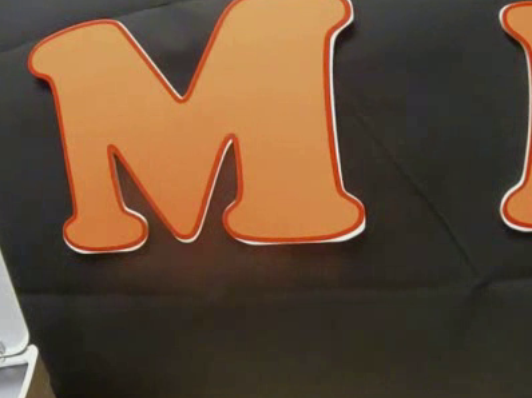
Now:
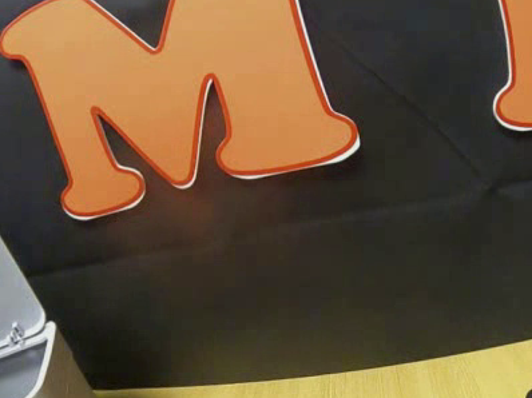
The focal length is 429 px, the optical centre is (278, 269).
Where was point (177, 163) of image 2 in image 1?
[183, 216]
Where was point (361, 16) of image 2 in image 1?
[392, 97]
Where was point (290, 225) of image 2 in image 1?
[282, 291]
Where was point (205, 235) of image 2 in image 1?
[197, 288]
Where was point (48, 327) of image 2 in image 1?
[30, 350]
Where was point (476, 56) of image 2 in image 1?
[495, 151]
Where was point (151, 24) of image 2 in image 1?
[183, 70]
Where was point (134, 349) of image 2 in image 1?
[108, 386]
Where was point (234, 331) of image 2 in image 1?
[209, 380]
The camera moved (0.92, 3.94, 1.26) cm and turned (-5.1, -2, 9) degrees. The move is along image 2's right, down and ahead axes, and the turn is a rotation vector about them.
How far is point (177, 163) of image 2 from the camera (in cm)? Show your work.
Match in image 1: (183, 216)
Lens distortion: too large to triangulate
Depth ≈ 45.1 cm
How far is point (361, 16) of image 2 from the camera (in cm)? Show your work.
Match in image 1: (392, 97)
Lens distortion: too large to triangulate
Depth ≈ 35.2 cm
